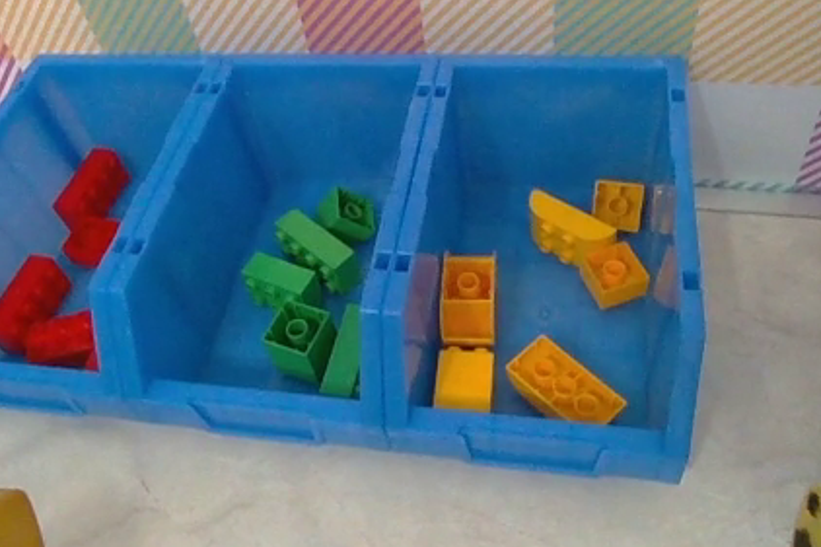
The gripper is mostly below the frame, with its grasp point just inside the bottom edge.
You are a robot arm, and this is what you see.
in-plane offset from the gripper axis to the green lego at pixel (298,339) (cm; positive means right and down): (-6.6, 18.4)
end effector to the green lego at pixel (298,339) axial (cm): 31.8
